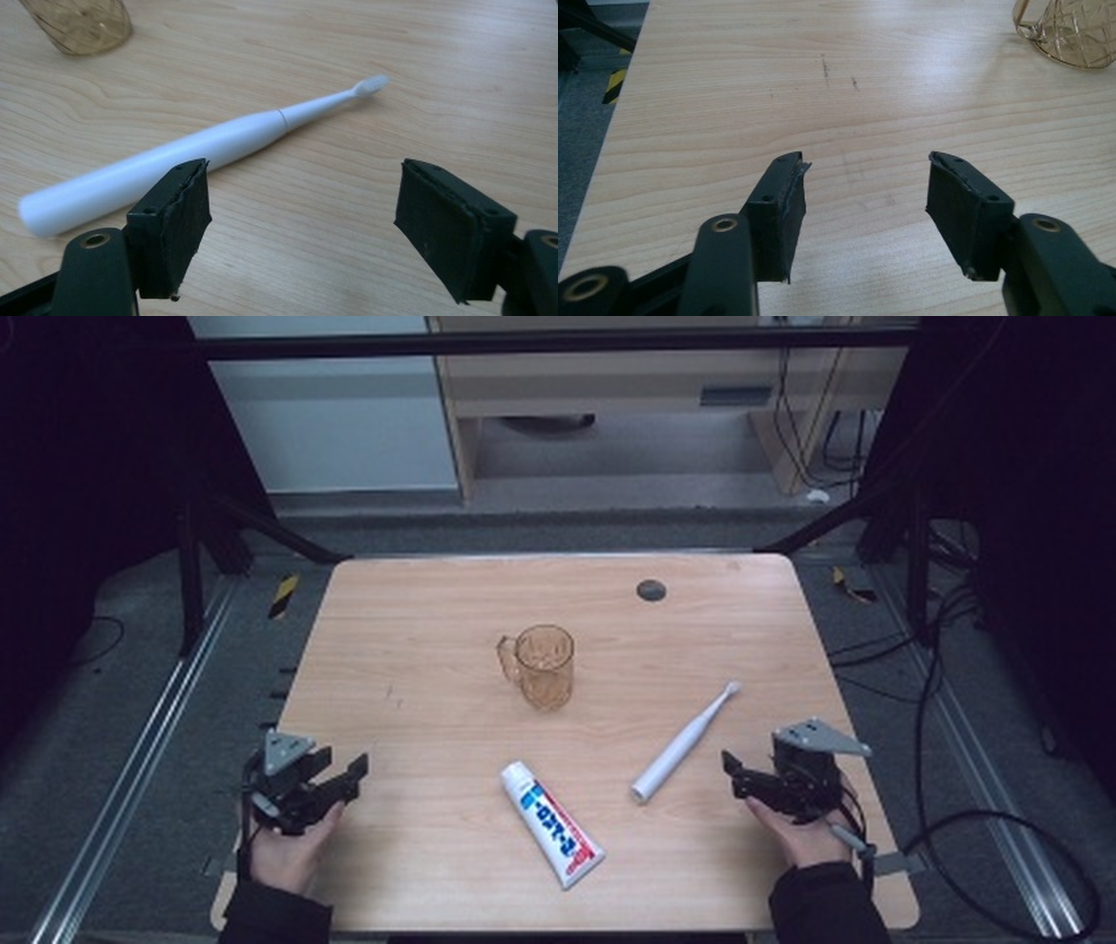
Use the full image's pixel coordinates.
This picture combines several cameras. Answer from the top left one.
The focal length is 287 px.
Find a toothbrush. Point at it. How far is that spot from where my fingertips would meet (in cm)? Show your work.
Where the fingertips would meet: pixel (301, 174), depth ≈ 11.2 cm
Toothbrush: pixel (163, 158), depth ≈ 16.5 cm
Forward = object depth - fingertip depth = 16.5 - 11.2 = 5.3 cm
Right of the fingertips ≈ -7.5 cm
Down from the fingertips ≈ -0.6 cm
Total distance = sqrt(forward^2 + right^2 + down^2) = sqrt(5.3^2 + (-7.5)^2 + (-0.6)^2) = 9.2 cm
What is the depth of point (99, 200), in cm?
15.5
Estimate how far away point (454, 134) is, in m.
0.191
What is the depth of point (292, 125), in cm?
18.8
